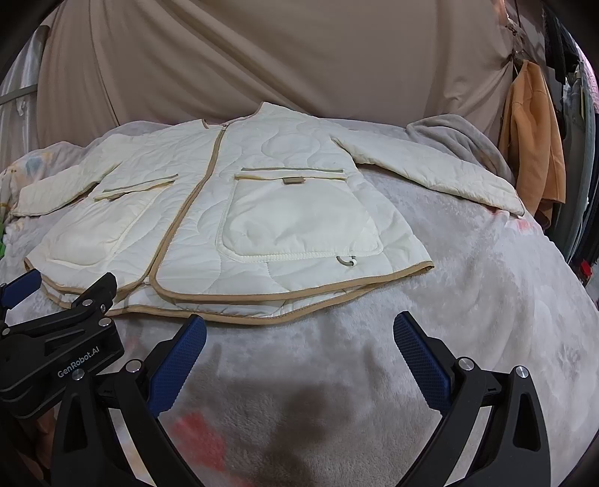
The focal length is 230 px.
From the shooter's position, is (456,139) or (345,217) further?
(456,139)

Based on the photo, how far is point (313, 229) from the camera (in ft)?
0.724

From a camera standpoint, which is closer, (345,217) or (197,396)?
(197,396)

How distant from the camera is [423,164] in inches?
15.74

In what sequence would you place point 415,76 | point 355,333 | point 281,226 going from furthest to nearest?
point 415,76 → point 281,226 → point 355,333

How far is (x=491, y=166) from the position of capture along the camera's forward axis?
480mm

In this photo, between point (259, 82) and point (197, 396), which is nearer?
point (197, 396)

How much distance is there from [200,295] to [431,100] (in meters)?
0.765

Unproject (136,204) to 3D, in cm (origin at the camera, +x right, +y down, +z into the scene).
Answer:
(-22.6, -6.4, 25.4)

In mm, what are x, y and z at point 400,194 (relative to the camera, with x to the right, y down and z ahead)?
(161, -91, 342)

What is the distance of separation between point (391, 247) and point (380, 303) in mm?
57

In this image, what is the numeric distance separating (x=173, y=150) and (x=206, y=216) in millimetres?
264

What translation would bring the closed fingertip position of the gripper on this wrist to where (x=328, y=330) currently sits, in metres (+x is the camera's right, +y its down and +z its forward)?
(0.020, 0.025, 0.040)

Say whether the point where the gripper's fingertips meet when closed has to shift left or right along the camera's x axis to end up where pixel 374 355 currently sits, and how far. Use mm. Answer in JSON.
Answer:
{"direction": "right", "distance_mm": 54}

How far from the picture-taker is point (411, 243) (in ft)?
0.701

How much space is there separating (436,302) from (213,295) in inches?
7.70

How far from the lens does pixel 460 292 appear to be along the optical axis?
197 mm

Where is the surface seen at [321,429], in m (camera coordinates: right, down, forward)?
(0.013, 0.114, 0.116)

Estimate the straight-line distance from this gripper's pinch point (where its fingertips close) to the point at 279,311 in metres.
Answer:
0.042

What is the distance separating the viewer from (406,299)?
19.1 centimetres

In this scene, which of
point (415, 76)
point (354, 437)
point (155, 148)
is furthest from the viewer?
point (415, 76)

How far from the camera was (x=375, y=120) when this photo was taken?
584 mm

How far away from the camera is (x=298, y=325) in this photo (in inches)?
6.75

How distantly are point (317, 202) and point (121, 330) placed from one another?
23.3 cm

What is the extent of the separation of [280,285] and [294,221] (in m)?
0.075

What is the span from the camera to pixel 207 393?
0.421 feet

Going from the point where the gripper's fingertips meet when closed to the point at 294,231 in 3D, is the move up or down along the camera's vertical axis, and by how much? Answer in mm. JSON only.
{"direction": "up", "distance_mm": 55}
